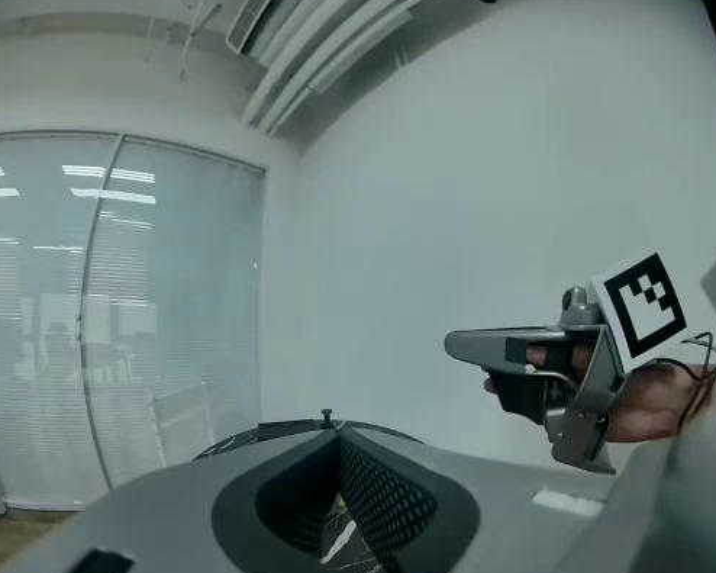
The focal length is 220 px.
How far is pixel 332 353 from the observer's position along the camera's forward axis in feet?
3.867

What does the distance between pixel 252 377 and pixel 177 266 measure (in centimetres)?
87.5

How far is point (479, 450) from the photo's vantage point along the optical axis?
0.589 m

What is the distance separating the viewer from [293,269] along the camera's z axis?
5.156ft

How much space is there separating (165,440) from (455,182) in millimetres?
1577

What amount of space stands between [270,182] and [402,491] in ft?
6.168

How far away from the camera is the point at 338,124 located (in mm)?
1457

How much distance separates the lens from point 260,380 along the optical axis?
1.317m

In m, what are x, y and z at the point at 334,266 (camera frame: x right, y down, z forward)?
(-0.137, -0.119, 1.261)

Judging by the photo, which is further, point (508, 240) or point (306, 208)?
point (306, 208)

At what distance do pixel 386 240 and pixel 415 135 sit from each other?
543mm

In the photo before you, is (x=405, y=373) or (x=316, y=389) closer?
(x=405, y=373)

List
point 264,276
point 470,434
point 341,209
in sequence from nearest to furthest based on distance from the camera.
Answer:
point 470,434 → point 341,209 → point 264,276

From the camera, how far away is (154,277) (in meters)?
0.976

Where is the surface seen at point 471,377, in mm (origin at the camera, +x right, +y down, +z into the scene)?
(401, 306, 675)

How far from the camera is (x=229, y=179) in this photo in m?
1.362

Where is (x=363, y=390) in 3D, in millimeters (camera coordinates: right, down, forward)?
(30, 512, 996)

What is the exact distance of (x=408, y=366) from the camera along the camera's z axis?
85.9cm

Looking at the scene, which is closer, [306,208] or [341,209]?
[341,209]

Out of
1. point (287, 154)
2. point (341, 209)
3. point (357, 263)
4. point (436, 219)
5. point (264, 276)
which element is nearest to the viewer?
point (436, 219)

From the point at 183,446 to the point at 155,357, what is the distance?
22.27 inches

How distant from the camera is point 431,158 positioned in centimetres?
90.2

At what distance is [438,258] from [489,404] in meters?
0.555
